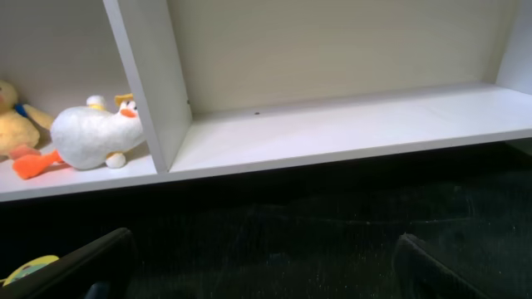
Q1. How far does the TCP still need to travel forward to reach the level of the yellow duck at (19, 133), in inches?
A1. 10.5 inches.

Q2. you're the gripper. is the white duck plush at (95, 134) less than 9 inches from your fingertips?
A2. No.

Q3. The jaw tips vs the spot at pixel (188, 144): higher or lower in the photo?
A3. Lower.

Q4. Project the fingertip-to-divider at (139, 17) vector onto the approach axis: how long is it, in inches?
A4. 9.5 inches.

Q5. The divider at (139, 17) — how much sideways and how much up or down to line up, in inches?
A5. 5.4 inches to the left, then 2.5 inches up.

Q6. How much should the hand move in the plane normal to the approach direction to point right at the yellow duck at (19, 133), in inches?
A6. 13.8 inches to the left, then 3.3 inches down.

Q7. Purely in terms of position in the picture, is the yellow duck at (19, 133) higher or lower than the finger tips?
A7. Higher.

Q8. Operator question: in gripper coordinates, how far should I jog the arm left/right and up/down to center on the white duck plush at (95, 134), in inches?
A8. 7.9 inches to the left, then 2.2 inches down.

